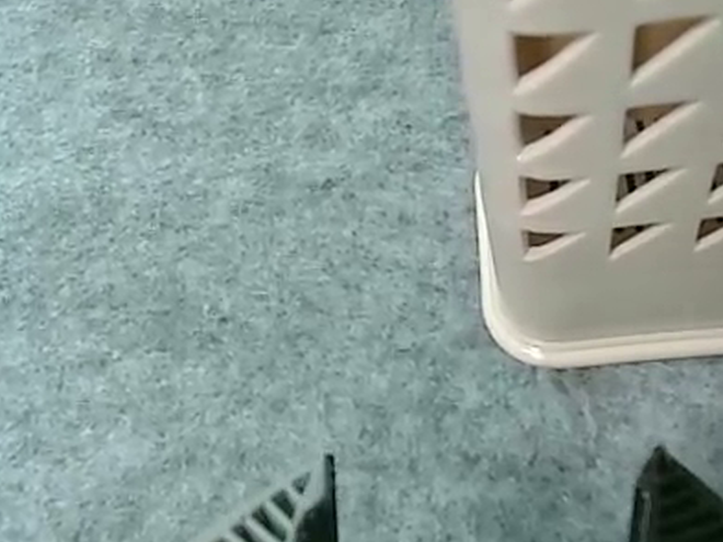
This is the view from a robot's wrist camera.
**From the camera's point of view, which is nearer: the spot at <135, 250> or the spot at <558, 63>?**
That would be the spot at <558, 63>.

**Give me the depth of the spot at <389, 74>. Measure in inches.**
Maybe 9.5 inches.

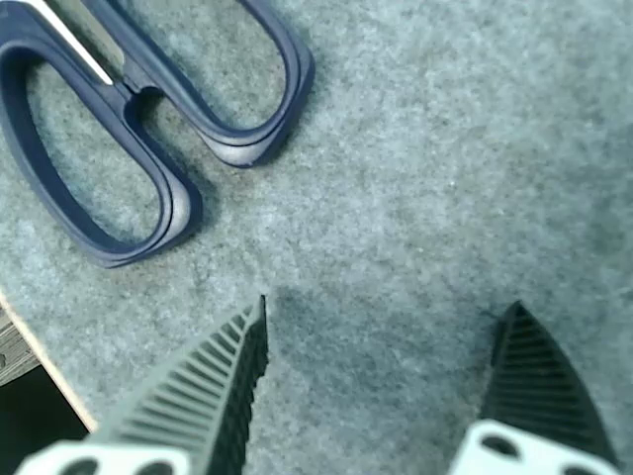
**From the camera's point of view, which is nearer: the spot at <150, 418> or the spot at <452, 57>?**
That would be the spot at <150, 418>.

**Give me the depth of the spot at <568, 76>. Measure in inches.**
Maybe 4.1 inches.

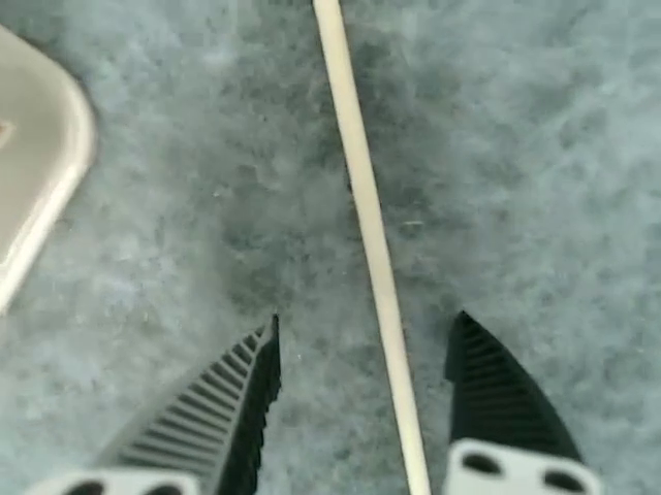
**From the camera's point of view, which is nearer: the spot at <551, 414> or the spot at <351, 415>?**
That would be the spot at <551, 414>.

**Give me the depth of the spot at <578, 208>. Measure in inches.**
Maybe 4.7 inches.

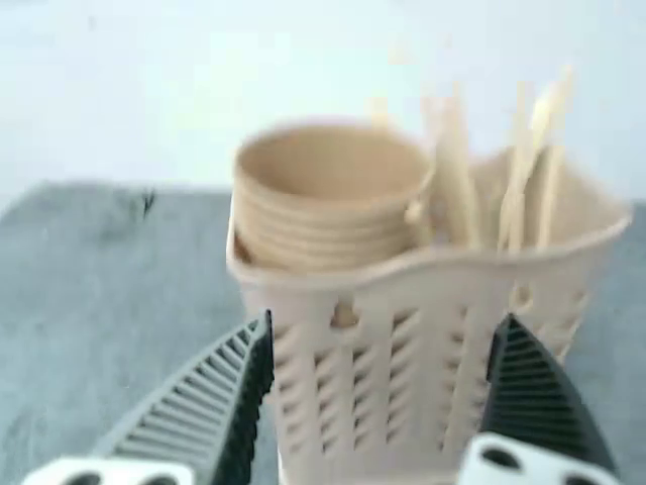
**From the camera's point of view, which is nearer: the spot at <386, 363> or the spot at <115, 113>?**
That would be the spot at <386, 363>.

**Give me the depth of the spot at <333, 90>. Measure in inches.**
Maybe 17.7 inches.

